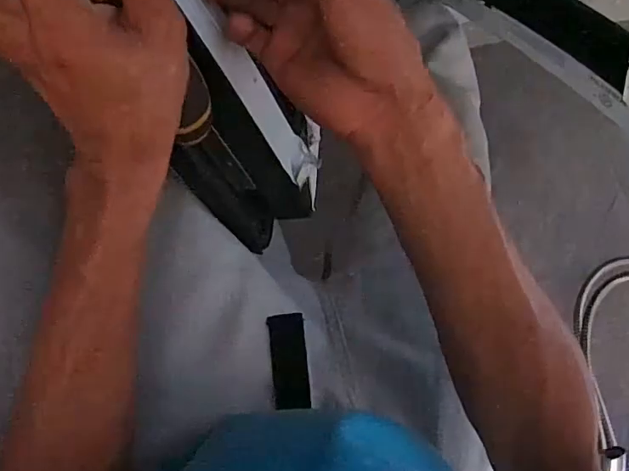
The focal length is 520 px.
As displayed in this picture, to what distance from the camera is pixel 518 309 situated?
258 millimetres

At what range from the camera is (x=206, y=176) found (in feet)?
1.137

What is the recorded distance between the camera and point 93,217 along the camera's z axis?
0.216 metres

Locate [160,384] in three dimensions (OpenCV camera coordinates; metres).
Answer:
(-0.093, 0.091, 0.299)

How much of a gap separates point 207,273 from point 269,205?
6.9 cm

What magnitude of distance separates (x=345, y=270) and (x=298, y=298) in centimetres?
6.2

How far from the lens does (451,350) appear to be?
290 millimetres

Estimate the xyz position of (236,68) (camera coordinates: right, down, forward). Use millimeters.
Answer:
(-42, -96, 287)

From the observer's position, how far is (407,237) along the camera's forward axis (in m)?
0.276

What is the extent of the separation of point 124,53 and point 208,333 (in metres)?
0.205

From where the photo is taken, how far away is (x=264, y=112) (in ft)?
1.035

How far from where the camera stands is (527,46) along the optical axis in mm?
464

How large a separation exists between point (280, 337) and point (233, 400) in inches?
2.17

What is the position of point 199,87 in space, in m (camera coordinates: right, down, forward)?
(-0.057, -0.077, 0.255)

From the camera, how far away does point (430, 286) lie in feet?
0.925

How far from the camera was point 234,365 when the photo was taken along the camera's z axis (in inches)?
13.15
